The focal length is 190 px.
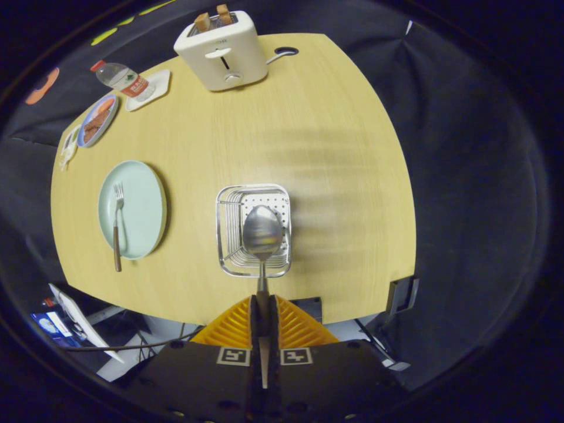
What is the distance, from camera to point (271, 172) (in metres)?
0.287

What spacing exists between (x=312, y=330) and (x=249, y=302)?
53mm

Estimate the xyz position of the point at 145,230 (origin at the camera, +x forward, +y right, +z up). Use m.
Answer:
(0.285, -0.252, -0.038)

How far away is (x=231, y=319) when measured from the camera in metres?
0.096

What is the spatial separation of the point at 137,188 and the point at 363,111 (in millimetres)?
464

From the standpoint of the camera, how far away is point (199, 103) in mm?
290

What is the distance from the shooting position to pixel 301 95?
286mm

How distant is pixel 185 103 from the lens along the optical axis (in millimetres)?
291

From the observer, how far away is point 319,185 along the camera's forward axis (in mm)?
284

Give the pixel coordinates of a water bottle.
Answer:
[124,79]

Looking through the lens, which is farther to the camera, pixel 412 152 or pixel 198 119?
pixel 412 152

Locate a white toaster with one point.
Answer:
[222, 51]

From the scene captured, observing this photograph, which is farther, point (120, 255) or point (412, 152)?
point (412, 152)

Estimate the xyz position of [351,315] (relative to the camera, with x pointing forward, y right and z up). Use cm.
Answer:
(27.3, 13.0, -21.2)

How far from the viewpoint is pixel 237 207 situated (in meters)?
0.286

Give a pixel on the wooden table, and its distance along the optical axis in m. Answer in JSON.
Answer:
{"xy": [321, 153], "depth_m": 0.286}

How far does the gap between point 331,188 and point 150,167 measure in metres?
0.334

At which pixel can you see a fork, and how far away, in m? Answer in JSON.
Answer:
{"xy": [117, 226], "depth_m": 0.283}

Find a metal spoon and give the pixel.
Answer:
(262, 233)

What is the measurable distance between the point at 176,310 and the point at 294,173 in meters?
0.376

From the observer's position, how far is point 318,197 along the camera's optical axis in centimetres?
28.3

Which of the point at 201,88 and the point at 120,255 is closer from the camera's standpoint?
the point at 120,255

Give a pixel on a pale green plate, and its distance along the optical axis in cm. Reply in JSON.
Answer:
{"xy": [142, 200], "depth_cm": 28.6}
